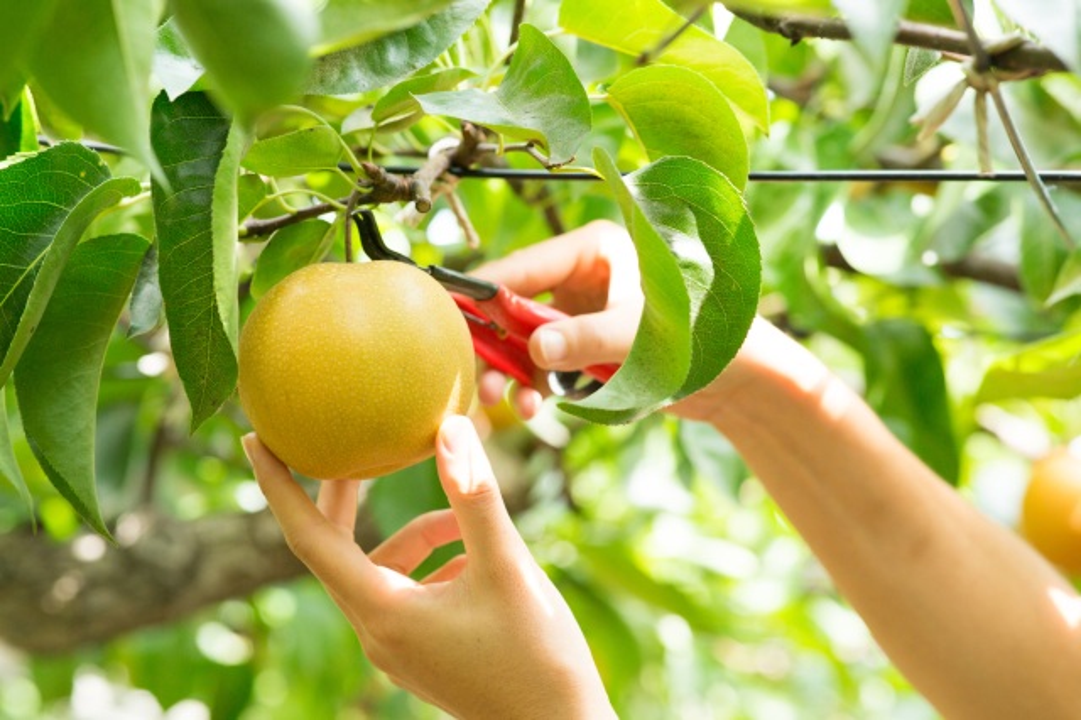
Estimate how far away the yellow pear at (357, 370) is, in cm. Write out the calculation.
Endpoints: (238, 370), (477, 370)
True span ≈ 11.5 cm
Span in the image = 477 - 238 = 239 px
Focal length ≈ 1100 px
Distance from the camera = focal length * true span / span in the image = 1100 * 11.5 / 239 = 52.9 cm
